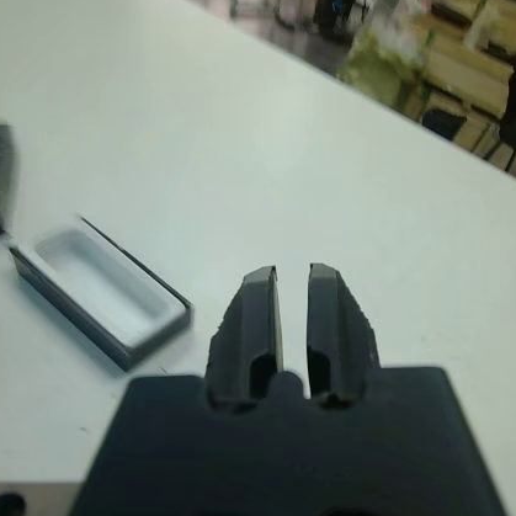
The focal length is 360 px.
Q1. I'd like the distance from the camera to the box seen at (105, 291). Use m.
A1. Its depth is about 0.235 m.

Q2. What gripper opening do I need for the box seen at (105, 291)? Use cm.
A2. roughly 5.1 cm

